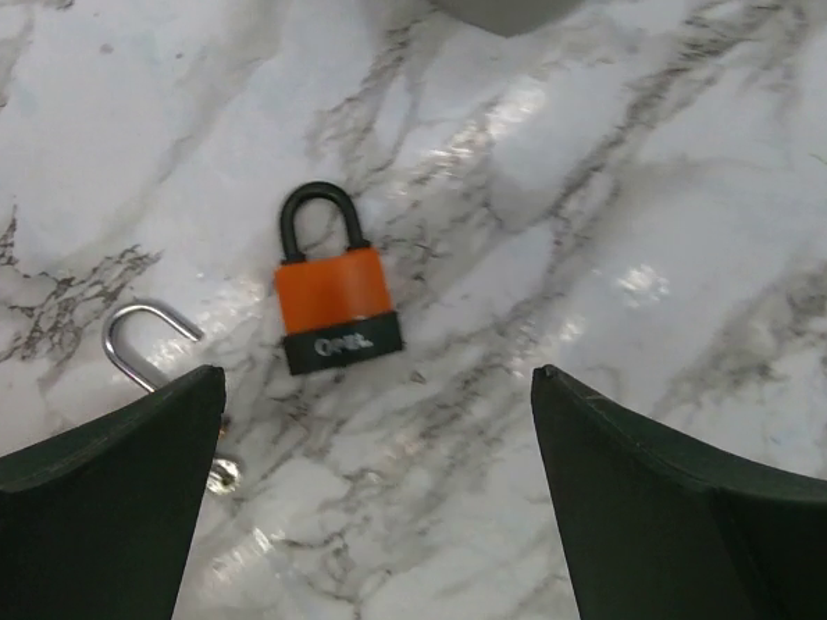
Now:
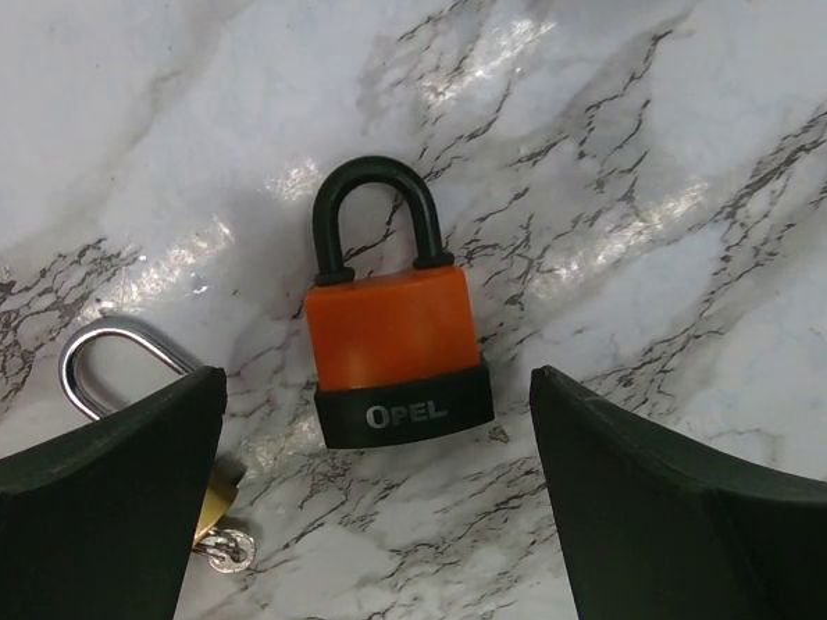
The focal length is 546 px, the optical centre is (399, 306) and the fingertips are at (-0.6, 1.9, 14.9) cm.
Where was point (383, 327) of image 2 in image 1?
[325, 286]
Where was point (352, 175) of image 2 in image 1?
[302, 194]
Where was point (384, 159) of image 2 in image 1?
[323, 183]
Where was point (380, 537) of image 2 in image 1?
[335, 464]
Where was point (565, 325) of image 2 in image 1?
[455, 294]
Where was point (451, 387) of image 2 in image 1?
[372, 324]
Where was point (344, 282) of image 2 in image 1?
[299, 262]
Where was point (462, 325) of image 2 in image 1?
[377, 284]
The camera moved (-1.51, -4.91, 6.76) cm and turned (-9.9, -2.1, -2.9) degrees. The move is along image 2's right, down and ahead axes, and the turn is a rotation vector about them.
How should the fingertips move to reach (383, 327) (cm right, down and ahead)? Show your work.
In image 1: (325, 286)
Lens distortion: small
With the camera's turn undone = (325, 286) rotated by (9.9, 2.1, 2.9) degrees = (347, 187)
Parallax in y = 187 - 327 = -140 px
Pixels from centre = 187 - 306 = -119 px
Depth = (focal length · move down - pixels from centre · move ahead) / parallax = (546 · (-4.91) - (-119) · 6.76) / (-140) = (-2680.86 - (-804.44)) / (-140) = -1876.42 / (-140) = 13.4 cm
Right of the camera = (x - centre x) · depth / focal length = (383 - 399) · 13.4 / 546 = -0.4 cm
Down from the camera = (y - centre y) · depth / focal length = (327 - 306) · 13.4 / 546 = 0.5 cm
Offset = (right, down, depth) - fingertips = (-0.4, 0.5, 13.4) - (-0.6, 1.9, 14.9) = (0.2, -1.4, -1.5) cm
Would closing now pinch that exact spot? no
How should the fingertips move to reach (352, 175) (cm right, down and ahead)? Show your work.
In image 1: (302, 194)
Lens distortion: small
With the camera's turn undone = (302, 194) rotated by (9.9, 2.1, 2.9) degrees = (326, 87)
Parallax in y = 87 - 175 = -88 px
Pixels from centre = 87 - 306 = -219 px
Depth = (focal length · move down - pixels from centre · move ahead) / parallax = (546 · (-4.91) - (-219) · 6.76) / (-88) = (-2680.86 - (-1480.44)) / (-88) = -1200.42 / (-88) = 13.6 cm
Right of the camera = (x - centre x) · depth / focal length = (352 - 399) · 13.6 / 546 = -1.2 cm
Down from the camera = (y - centre y) · depth / focal length = (175 - 306) · 13.6 / 546 = -3.3 cm
Offset = (right, down, depth) - fingertips = (-1.2, -3.3, 13.6) - (-0.6, 1.9, 14.9) = (-0.6, -5.2, -1.3) cm
Would closing now pinch that exact spot? no
